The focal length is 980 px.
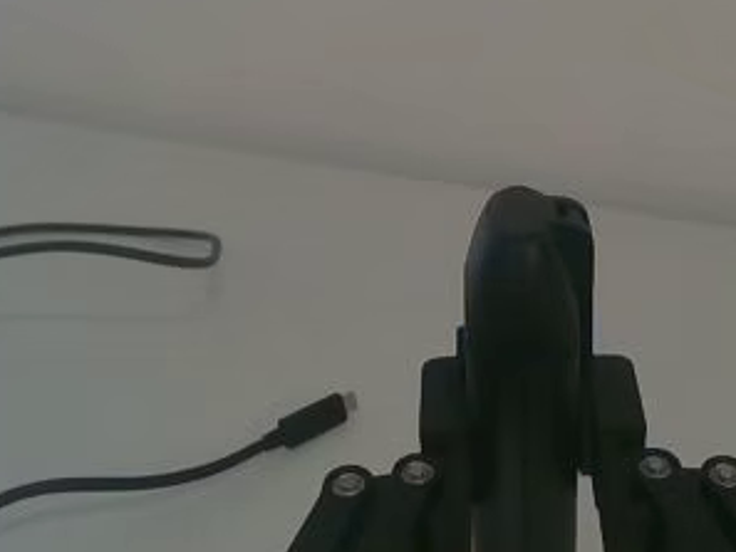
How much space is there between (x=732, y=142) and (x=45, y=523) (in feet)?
1.453

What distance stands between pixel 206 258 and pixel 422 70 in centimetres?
20.3

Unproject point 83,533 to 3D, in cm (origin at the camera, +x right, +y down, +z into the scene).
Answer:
(-11.5, 10.4, 42.6)

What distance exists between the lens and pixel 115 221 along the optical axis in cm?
63.5

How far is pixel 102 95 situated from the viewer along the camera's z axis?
80.6cm

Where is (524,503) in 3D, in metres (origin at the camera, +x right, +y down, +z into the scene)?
(0.026, 0.037, 0.162)

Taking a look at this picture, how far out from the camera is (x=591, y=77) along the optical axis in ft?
2.028

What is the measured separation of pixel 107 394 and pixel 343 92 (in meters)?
0.304

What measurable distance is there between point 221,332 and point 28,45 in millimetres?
407

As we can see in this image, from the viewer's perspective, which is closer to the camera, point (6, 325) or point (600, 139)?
point (6, 325)

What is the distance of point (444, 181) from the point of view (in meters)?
0.699

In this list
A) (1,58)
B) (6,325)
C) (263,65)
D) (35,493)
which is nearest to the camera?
(35,493)

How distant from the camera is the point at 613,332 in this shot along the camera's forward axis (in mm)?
516

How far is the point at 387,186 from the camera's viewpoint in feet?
2.151

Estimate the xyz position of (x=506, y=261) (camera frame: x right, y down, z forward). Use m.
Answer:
(0.022, -0.002, 0.153)

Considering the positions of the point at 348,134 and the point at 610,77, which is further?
the point at 348,134

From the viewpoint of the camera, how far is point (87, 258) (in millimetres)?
596

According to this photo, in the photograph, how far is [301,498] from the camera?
432 millimetres

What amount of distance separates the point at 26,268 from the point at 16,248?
2.3 centimetres

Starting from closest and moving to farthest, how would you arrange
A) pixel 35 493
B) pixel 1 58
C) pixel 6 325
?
pixel 35 493 → pixel 6 325 → pixel 1 58

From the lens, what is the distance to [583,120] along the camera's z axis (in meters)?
0.636

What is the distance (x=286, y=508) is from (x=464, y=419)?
28.2cm

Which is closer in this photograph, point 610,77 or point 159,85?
point 610,77
